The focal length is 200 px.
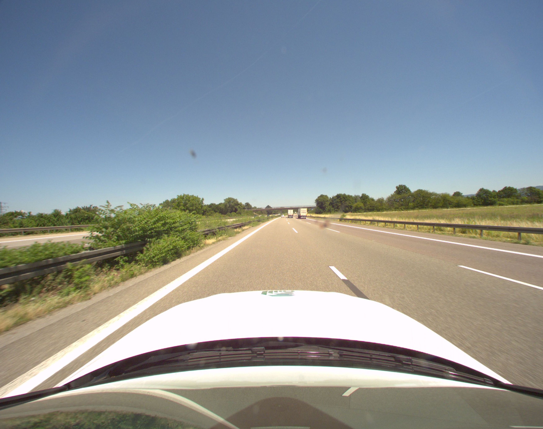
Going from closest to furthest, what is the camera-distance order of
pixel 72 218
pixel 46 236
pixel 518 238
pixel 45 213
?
pixel 518 238 < pixel 46 236 < pixel 45 213 < pixel 72 218

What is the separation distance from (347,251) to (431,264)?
2.81 metres

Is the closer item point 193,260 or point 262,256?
point 193,260

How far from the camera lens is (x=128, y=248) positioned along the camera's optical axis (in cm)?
653

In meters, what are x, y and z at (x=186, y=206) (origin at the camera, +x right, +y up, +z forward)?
(-24.62, 1.86, 56.31)

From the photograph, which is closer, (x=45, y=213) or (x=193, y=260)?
(x=193, y=260)

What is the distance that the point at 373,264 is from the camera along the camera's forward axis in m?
6.20

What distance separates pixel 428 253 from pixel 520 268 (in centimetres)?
238

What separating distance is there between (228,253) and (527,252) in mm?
11616

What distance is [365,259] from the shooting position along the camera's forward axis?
6974 mm

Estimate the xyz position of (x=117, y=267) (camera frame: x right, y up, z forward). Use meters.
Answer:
(-4.69, -1.59, 6.05)

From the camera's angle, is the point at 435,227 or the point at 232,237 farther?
the point at 435,227

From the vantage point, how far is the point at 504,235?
44.0ft

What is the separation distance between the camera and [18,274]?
3744mm

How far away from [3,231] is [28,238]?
81.3 inches

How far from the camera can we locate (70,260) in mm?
4688

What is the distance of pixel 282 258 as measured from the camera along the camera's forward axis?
7.18 meters

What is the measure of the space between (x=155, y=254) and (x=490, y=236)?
20061 millimetres

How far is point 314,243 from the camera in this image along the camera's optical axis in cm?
1108

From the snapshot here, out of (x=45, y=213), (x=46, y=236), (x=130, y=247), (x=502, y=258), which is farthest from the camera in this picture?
(x=45, y=213)

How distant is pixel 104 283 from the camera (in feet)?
14.8

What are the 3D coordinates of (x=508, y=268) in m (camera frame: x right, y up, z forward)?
(6.49, -1.52, 5.65)

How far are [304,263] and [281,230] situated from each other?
45.9 ft
